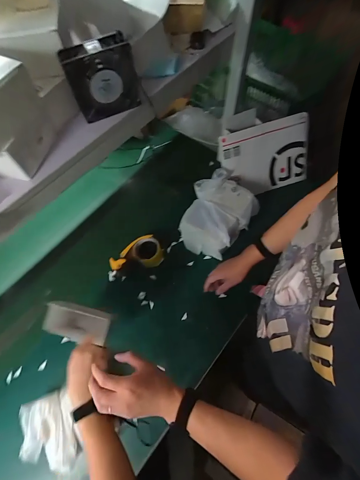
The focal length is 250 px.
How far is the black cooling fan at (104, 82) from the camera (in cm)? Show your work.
Endpoints: (89, 40), (114, 115)
Real size ≈ 14.9 cm
Apparent size = sqrt((114 - 89)^2 + (115 - 40)^2) = 79 px
Distance = focal length * real size / apparent size = 250 * 14.9 / 79 = 47.2 cm
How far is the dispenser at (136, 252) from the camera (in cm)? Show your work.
Endpoints: (109, 259), (164, 254)
Real size ≈ 18.7 cm
Apparent size = sqrt((164 - 109)^2 + (259 - 254)^2) = 55 px
Distance = focal length * real size / apparent size = 250 * 18.7 / 55 = 85.0 cm
